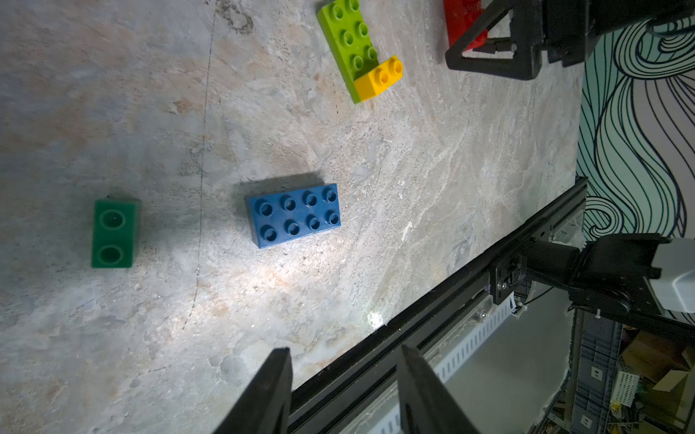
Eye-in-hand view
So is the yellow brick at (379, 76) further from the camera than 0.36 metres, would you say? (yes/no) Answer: no
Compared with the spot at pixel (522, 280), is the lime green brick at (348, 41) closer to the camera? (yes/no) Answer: yes
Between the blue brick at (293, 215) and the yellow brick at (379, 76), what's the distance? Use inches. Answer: 4.4
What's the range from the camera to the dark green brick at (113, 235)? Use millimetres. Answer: 118
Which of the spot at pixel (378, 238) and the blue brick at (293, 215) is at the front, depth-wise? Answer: blue brick at (293, 215)
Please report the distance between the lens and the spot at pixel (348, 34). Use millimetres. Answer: 178
